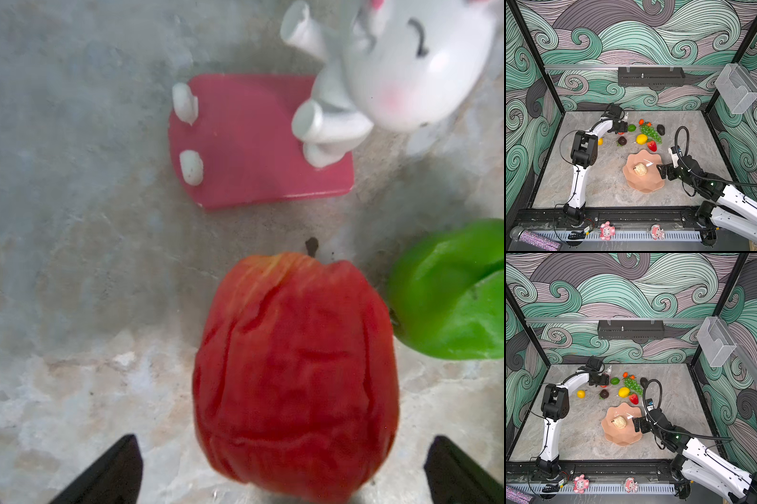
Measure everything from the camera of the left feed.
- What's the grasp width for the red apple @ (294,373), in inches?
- 2.4 inches
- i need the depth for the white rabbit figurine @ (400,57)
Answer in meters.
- 0.072 meters
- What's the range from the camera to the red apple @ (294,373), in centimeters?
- 8.6 centimeters
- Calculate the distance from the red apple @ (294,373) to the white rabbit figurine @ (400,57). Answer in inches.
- 3.0 inches
